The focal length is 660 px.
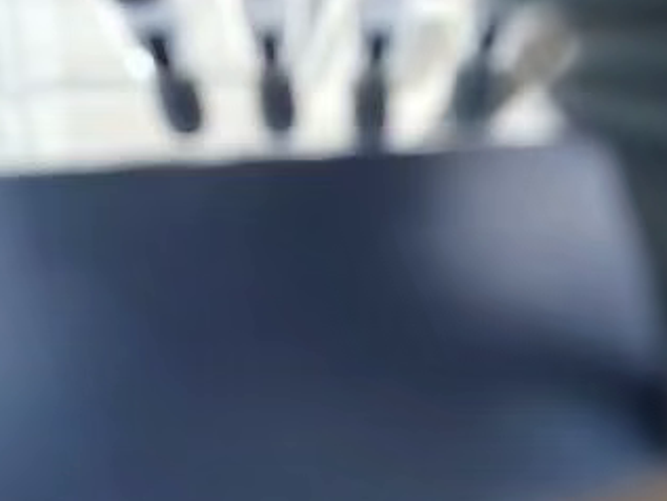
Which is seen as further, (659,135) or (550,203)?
(550,203)

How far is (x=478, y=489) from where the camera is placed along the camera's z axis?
0.093 meters

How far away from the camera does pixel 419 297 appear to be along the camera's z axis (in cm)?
10.0

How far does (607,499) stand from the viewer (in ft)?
0.331

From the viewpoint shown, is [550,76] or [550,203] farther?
[550,203]

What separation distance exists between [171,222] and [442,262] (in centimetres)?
4.1

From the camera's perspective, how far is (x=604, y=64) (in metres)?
0.076

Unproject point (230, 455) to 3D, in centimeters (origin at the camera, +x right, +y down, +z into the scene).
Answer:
(-1.4, 2.7, 8.5)

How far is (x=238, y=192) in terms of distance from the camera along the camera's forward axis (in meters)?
0.096

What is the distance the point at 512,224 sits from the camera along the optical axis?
0.356 feet

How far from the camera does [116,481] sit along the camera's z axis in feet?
0.262

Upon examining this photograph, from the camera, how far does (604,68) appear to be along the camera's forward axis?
7.7 cm

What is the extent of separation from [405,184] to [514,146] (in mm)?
22

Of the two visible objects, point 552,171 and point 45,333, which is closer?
point 45,333

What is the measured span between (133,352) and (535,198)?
68 mm

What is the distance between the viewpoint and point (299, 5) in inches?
7.46

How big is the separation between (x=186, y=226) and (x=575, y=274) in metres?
0.063

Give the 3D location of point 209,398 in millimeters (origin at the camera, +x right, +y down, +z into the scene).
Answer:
(-17, 20, 86)

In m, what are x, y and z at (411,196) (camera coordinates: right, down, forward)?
(0.012, -0.008, 0.104)

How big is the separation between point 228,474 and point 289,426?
0.011 meters
